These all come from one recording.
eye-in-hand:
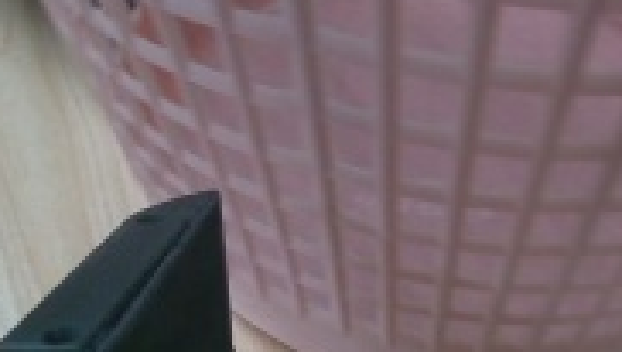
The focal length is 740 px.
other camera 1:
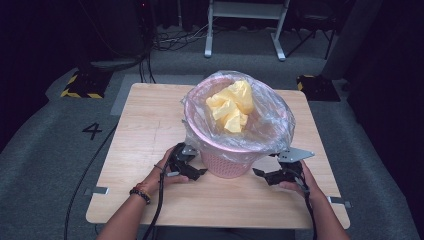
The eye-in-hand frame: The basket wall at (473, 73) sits 80 mm from the camera.
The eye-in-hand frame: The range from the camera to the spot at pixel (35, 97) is 248 mm.
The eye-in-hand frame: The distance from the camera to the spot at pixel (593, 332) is 153 mm.
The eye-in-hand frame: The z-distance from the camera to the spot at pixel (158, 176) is 165 mm.
